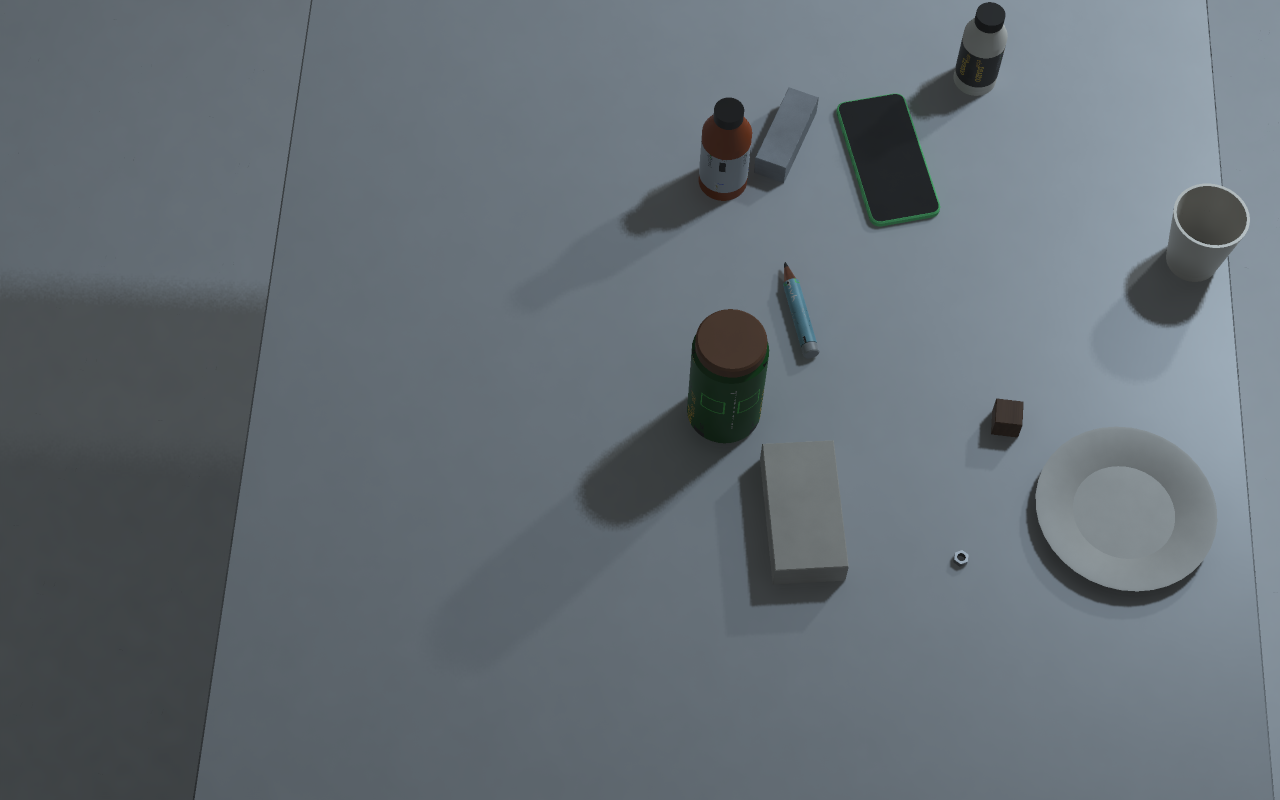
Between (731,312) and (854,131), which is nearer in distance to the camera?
(731,312)

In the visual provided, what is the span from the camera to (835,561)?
2.100 metres

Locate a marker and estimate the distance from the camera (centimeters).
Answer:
[800, 314], 224.3 centimeters

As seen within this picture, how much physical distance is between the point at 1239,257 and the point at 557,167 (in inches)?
52.67

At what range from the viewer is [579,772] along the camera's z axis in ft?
6.676

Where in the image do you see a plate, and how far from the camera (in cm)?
[1126,508], 216.3 cm

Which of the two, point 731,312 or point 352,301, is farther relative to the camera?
point 352,301

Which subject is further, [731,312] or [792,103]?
[792,103]

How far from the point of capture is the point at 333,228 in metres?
2.300

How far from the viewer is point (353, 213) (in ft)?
7.574

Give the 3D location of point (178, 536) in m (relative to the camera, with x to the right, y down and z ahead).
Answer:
(-0.622, 0.184, 3.038)

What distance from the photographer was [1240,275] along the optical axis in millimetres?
3259

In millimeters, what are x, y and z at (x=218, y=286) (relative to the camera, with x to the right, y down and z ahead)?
(-603, -162, 3221)

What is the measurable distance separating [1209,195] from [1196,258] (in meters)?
0.068

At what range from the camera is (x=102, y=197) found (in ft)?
10.786

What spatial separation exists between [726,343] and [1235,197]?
0.557 meters

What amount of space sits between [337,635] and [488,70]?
2.151ft

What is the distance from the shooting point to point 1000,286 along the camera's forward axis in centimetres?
228.1

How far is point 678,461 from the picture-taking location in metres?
2.183
